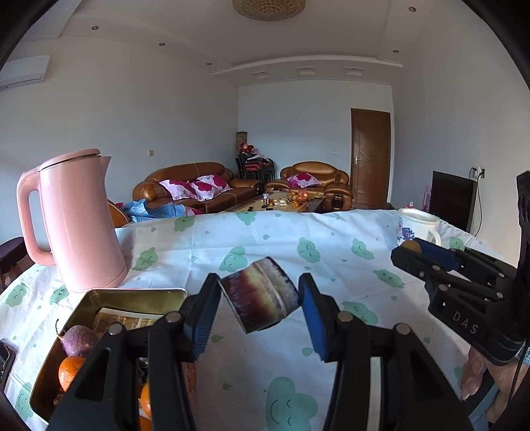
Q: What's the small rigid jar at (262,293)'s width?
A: 3.3 centimetres
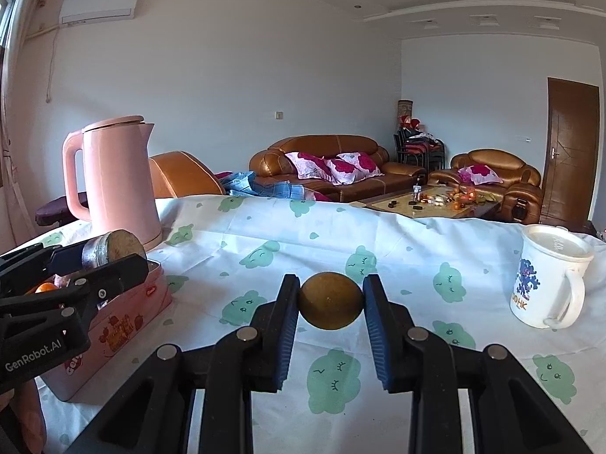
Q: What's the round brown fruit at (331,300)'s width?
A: 2.7 centimetres
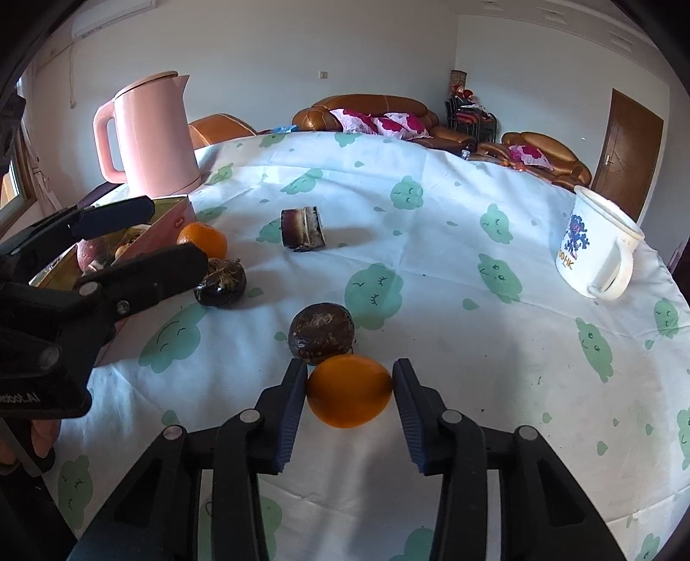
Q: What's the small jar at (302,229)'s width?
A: 3.6 centimetres
